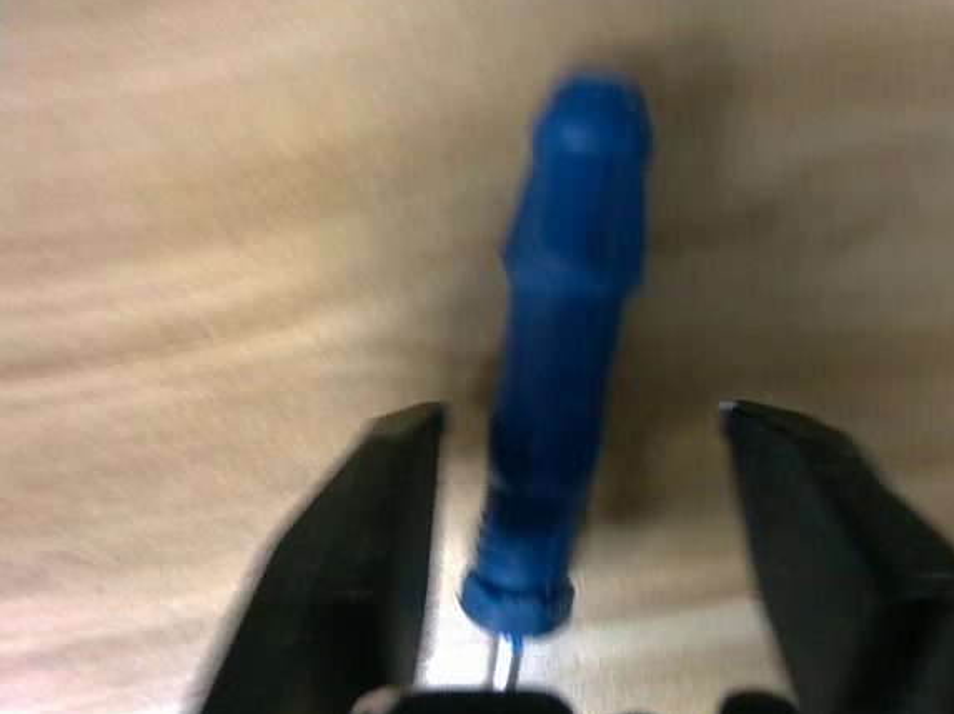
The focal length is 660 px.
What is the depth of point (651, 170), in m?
0.117
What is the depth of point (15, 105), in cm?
11.5
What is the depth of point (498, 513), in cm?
10.6
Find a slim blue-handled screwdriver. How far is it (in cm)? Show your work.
Location: (575, 247)
Edge pixels: (493, 641), (612, 74)
Span in the image = √((612 - 493)² + (641 - 74)²) = 579 px
Physical span ≈ 9.4 cm
Distance from the camera = focal length × physical span / span in the image = 660 × 9.4 / 579 = 10.7 cm
